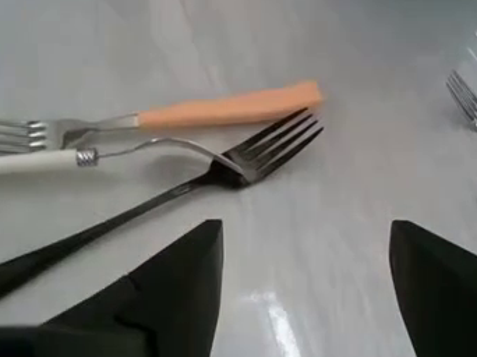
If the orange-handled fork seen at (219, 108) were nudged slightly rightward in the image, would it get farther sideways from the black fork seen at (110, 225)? Yes.
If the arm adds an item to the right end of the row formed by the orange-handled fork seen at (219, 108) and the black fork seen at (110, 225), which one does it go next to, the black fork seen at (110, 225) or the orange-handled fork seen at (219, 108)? The orange-handled fork.
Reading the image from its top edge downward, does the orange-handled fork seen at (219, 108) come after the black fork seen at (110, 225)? No.
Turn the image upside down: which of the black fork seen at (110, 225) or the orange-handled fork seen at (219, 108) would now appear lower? The orange-handled fork.
